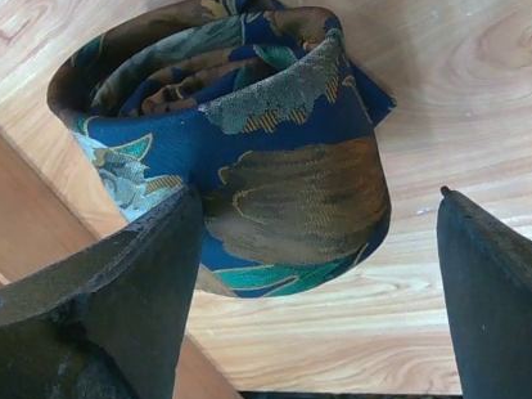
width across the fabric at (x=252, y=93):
8 centimeters
